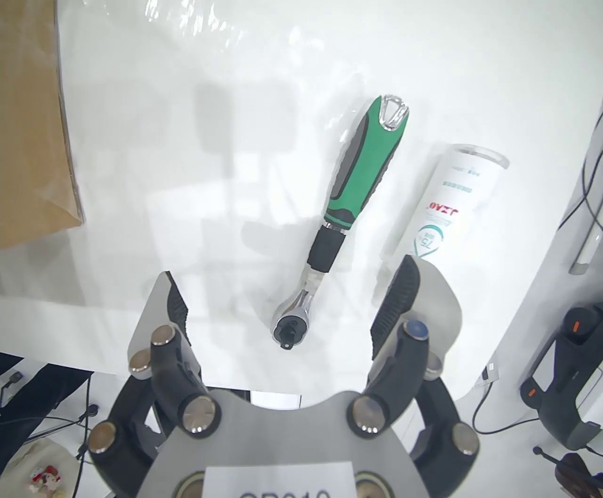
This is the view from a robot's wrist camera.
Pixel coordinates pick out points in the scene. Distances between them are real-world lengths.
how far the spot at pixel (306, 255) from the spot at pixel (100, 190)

About 177 mm apart.

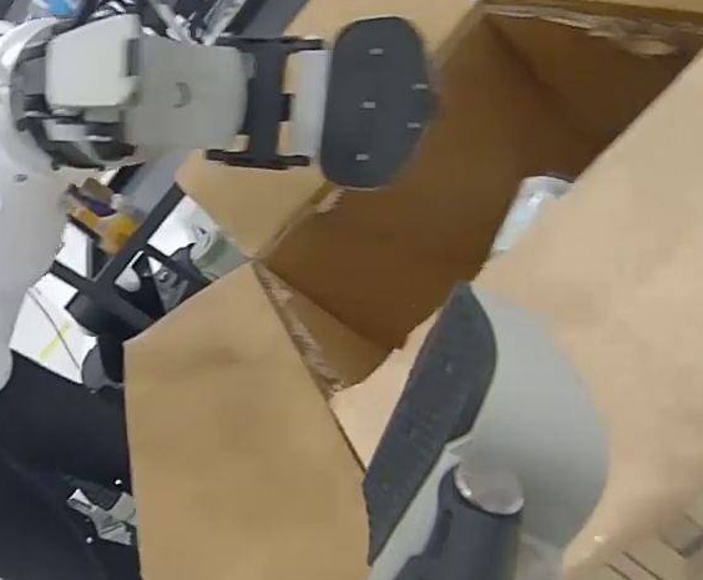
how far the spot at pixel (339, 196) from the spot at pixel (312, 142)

About 215 mm apart.

